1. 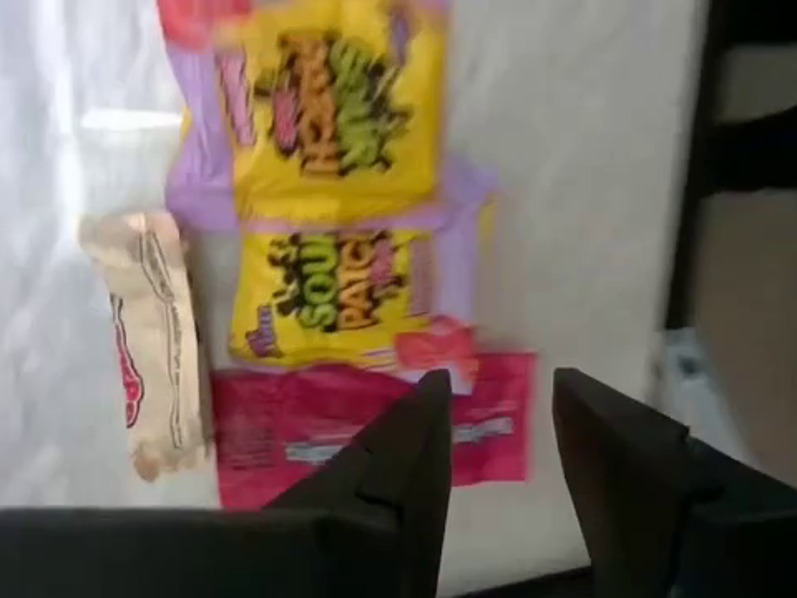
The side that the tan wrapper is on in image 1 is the left.
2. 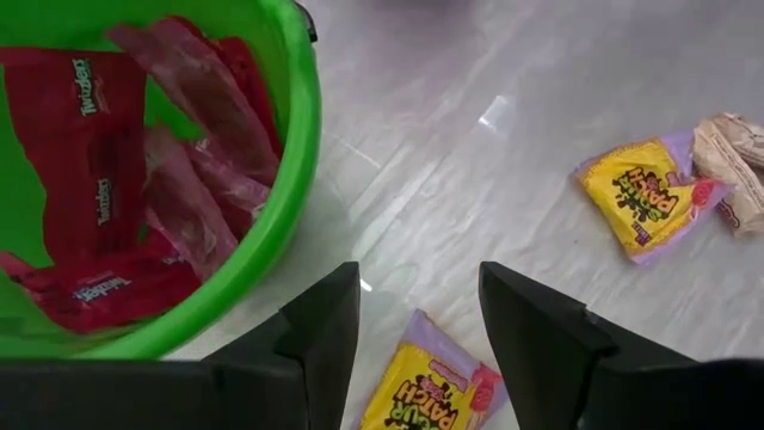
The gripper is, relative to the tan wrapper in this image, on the left.
